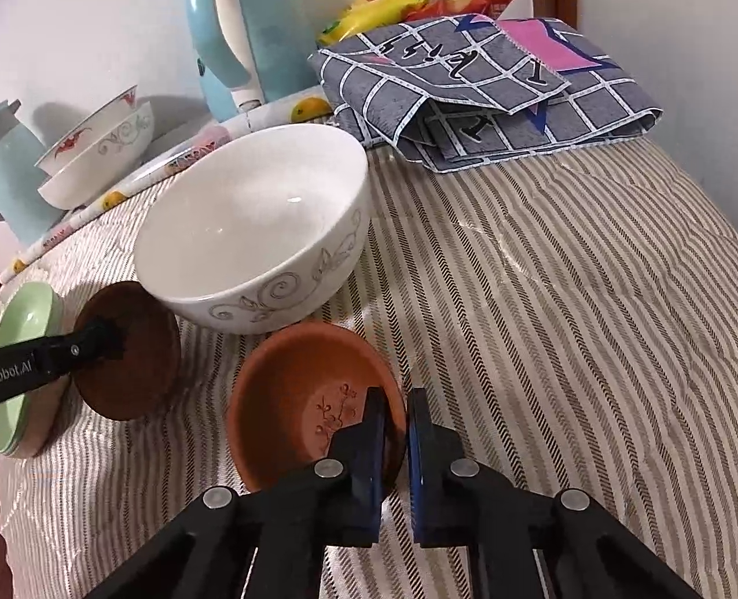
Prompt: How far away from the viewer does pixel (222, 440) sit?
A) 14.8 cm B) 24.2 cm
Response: A

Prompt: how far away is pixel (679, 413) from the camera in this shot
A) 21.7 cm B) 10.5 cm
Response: B

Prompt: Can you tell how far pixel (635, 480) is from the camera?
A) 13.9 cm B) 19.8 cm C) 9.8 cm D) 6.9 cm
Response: C

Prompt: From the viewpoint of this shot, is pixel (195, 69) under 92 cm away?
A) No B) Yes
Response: B

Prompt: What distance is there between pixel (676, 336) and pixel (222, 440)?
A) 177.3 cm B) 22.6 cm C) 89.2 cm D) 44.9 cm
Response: B

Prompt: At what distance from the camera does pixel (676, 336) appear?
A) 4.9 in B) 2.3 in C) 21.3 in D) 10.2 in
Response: A

